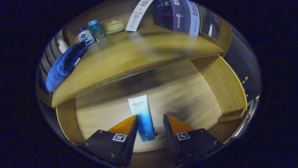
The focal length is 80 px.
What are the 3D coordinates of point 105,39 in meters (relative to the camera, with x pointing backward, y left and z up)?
(-0.181, 0.161, 0.193)

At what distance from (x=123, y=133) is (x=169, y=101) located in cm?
12.9

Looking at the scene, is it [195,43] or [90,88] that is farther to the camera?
[195,43]

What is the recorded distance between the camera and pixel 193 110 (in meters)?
0.16

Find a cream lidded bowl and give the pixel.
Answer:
(115, 25)

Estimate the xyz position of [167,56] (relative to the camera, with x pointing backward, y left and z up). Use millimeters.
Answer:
(-92, -21, 46)

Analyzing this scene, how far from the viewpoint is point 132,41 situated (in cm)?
12.6

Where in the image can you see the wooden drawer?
(221, 81)

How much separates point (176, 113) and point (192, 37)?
22.4cm

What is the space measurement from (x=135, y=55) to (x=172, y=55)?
5.1cm

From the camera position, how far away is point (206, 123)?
0.447ft

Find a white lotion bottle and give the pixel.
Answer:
(85,36)

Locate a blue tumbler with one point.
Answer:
(95, 29)

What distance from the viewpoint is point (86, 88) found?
3.21 inches

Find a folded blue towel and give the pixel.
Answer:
[63, 65]

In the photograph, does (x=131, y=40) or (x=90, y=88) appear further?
(x=131, y=40)

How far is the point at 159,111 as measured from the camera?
0.17m

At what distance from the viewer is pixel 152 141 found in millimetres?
134

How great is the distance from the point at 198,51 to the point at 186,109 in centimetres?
14.5

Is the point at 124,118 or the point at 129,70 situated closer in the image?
the point at 129,70

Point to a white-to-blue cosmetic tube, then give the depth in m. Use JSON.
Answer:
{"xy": [142, 116], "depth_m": 0.153}

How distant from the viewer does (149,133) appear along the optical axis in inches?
5.16

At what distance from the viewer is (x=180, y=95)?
0.18 meters
